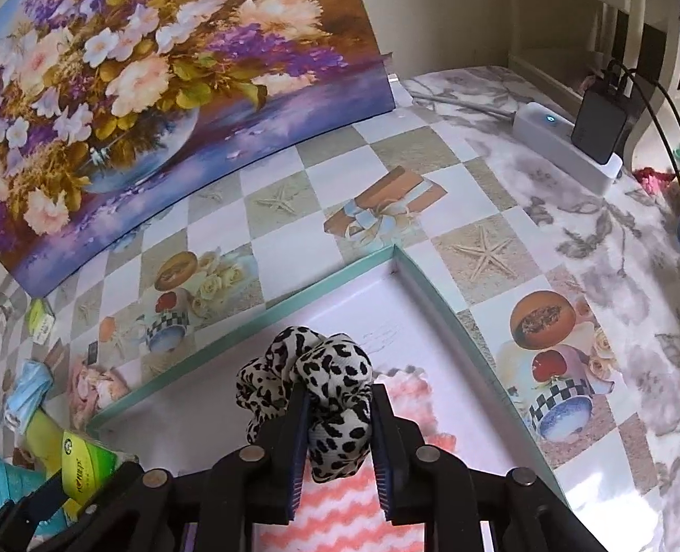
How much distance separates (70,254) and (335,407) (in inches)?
16.80

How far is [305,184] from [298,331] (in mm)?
188

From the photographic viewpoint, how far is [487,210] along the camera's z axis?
0.234 metres

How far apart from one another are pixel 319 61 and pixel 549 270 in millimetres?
283

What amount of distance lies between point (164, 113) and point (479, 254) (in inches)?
12.74

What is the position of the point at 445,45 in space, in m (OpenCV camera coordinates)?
(0.147, -0.328, 0.346)

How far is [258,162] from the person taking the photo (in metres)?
0.324

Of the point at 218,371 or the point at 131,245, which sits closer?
the point at 218,371

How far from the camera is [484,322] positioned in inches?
7.60

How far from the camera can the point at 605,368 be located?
15.4 cm

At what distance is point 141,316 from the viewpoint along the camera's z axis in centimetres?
26.0

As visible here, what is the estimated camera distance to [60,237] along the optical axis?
300 millimetres

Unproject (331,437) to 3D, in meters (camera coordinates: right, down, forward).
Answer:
(-0.003, 0.054, 0.098)

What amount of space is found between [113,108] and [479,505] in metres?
0.403

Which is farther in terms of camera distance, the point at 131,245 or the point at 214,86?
the point at 131,245

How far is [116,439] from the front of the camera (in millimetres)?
197

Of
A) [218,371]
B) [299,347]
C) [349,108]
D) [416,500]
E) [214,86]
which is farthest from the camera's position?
[349,108]

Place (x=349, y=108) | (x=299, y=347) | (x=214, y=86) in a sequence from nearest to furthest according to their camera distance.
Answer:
(x=299, y=347) < (x=214, y=86) < (x=349, y=108)

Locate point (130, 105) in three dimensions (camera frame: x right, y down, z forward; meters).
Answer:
(-0.213, -0.185, 0.245)

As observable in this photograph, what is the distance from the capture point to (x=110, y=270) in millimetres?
308

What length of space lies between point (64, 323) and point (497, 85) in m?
0.633

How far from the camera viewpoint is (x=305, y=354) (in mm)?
118
